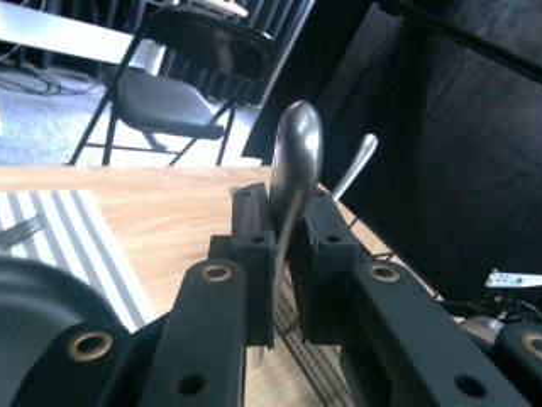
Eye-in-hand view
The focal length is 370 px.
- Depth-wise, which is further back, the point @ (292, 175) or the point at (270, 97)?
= point at (270, 97)
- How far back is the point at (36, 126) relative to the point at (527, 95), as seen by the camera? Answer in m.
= 0.24
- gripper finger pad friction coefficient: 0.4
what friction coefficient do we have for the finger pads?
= 0.4
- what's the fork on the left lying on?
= A striped placemat
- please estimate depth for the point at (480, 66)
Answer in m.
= 1.36
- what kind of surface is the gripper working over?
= It's over a light wood-look tabletop.
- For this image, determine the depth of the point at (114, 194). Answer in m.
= 0.48
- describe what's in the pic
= A black gripper holds a shiny metal utensil upright over a table with a dark dish, a fork on a striped mat, and a folding chair behind.
